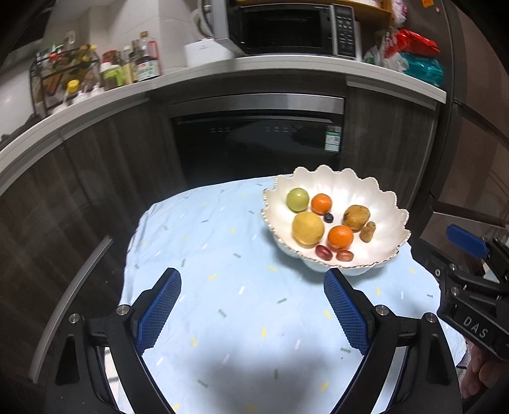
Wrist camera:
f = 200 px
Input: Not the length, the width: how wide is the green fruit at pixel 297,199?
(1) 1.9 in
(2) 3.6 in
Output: 1
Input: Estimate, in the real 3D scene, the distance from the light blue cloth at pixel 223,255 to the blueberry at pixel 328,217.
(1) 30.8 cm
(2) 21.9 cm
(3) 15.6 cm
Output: 2
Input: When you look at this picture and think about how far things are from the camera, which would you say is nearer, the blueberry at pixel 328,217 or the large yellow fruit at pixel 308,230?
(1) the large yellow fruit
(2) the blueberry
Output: 1
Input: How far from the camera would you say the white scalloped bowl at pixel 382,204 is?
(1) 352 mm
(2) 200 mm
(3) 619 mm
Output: 1
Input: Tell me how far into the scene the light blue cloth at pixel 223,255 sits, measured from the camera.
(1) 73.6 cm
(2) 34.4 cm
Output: 2
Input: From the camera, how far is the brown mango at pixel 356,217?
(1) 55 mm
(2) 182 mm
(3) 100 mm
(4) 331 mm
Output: 4
